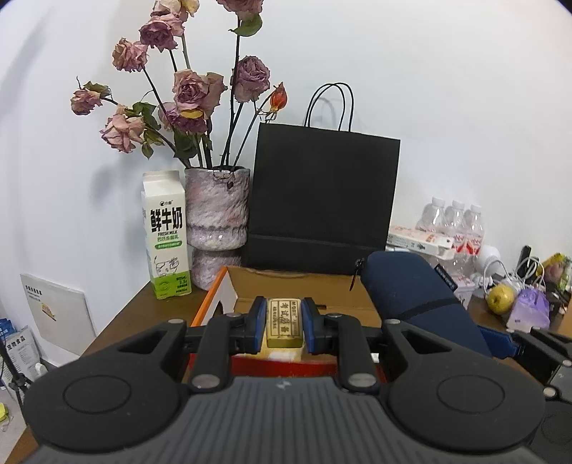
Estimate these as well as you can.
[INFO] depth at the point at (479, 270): 0.542 m
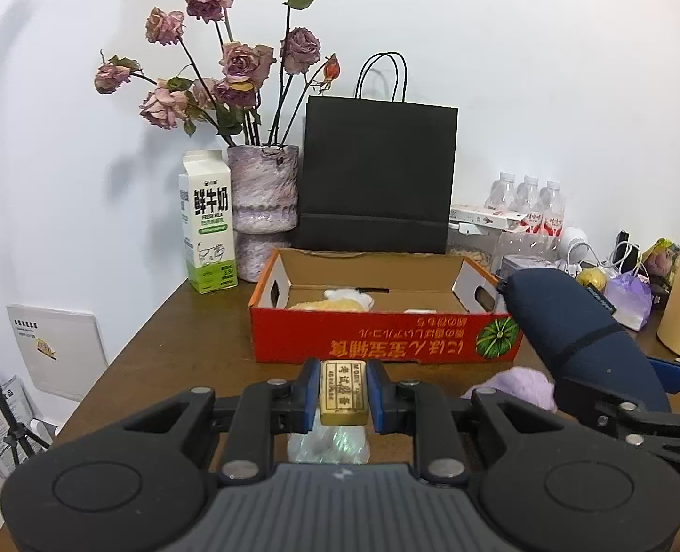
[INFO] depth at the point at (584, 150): 0.636 m
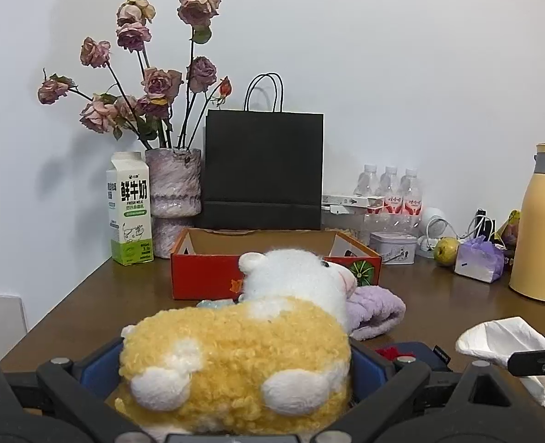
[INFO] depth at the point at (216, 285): 0.489 m
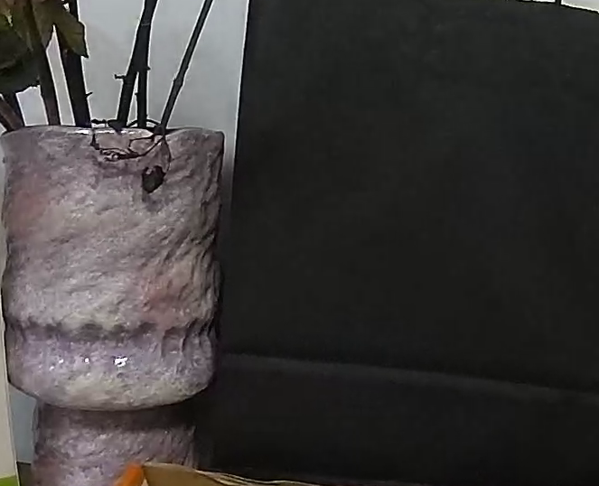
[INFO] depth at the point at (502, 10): 0.315 m
